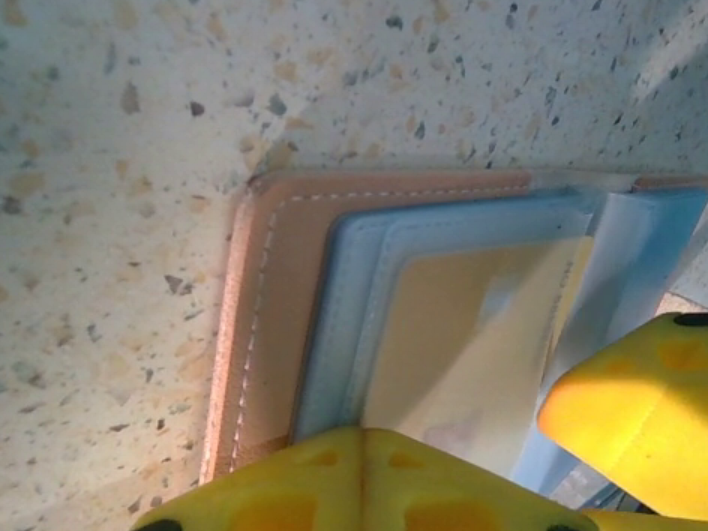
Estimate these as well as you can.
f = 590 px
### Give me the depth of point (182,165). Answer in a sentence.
Point (182,165) sits about 2.5 inches away.

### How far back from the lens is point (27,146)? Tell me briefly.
About 2.0 inches from the camera.

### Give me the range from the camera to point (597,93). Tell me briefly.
Approximately 4.5 inches.

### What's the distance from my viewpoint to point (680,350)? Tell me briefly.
Roughly 5.0 inches.

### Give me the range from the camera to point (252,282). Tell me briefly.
Close to 2.9 inches.

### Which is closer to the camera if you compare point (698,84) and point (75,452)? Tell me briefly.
point (75,452)

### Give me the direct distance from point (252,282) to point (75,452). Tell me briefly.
Looks like 1.2 inches.

